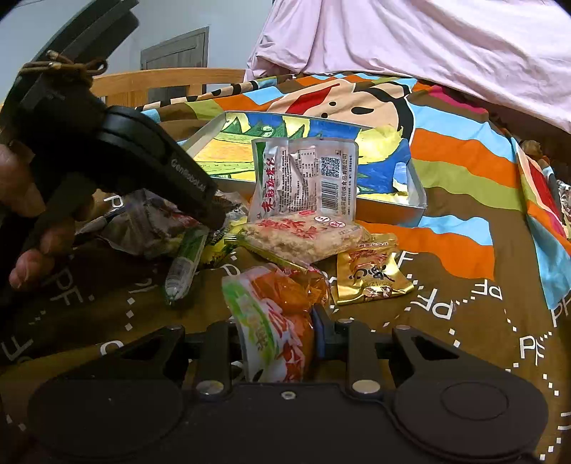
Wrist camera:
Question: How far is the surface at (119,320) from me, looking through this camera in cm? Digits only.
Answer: 14.6

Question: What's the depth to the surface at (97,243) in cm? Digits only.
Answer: 17.7

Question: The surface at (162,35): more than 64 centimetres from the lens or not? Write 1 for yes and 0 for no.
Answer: 1

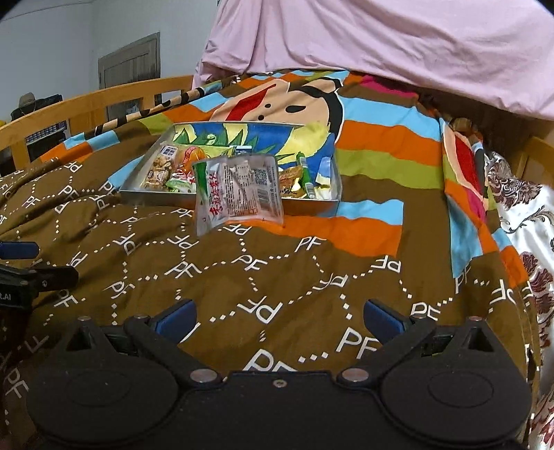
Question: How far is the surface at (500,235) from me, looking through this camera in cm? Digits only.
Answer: 25.4

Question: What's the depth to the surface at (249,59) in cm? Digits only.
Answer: 78.1

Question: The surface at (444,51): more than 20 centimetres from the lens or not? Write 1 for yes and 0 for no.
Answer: 1

